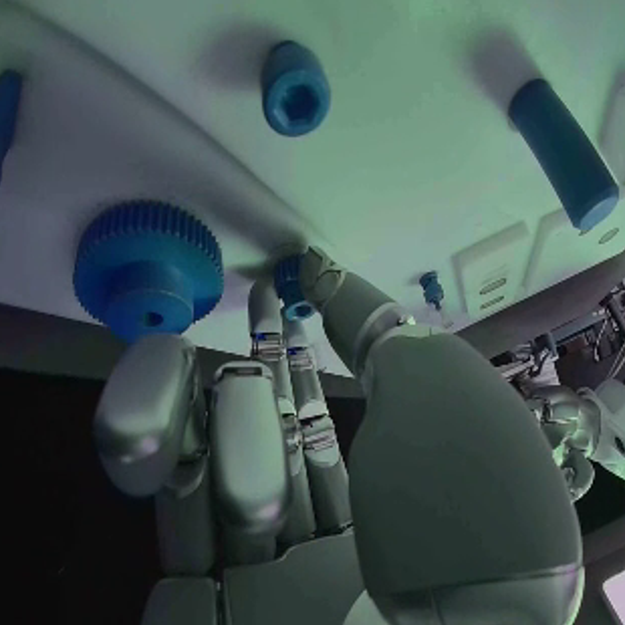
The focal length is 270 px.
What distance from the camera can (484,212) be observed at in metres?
0.12

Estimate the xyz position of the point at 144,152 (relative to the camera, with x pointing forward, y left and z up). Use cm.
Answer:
(7.3, 5.2, 4.0)

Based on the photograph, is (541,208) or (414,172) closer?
(414,172)

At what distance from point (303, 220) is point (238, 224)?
27 millimetres

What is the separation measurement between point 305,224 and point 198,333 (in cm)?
9.6

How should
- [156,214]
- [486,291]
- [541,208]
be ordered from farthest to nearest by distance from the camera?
[486,291] > [541,208] > [156,214]

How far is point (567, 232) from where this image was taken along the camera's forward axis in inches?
5.38

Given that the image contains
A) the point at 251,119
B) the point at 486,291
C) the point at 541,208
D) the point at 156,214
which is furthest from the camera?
the point at 486,291

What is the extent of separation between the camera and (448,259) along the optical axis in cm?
16.2

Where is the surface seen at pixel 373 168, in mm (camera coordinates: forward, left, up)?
(88, -19, 40)

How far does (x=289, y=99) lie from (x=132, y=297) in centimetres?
7.6

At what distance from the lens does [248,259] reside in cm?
12.6

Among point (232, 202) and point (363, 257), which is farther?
point (363, 257)

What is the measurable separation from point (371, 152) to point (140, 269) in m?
0.08

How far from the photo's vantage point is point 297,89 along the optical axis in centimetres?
4.9

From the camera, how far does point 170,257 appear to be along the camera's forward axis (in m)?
0.09

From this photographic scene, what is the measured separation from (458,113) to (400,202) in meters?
0.04

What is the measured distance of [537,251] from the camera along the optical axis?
0.16m

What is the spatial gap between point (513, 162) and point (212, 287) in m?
0.13

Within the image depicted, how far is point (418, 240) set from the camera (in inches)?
5.36

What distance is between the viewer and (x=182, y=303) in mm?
101

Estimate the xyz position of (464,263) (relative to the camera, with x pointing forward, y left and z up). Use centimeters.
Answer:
(15.8, -9.6, 2.9)

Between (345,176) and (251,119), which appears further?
(345,176)
